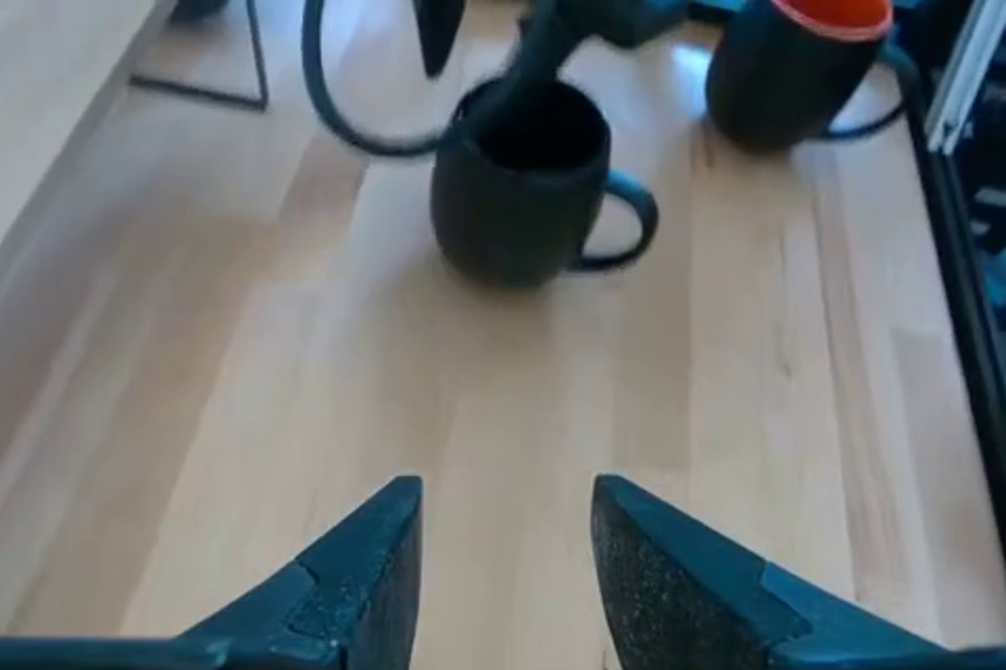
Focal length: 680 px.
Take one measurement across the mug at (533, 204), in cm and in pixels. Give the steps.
Physical span ≈ 11.0 cm
Opposite edges: (448, 257), (608, 159)
Apparent span = √((608 - 448)² + (257 - 159)²) = 188 px
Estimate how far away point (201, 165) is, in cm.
47.3
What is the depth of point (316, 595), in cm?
6.6
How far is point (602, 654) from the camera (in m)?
0.35
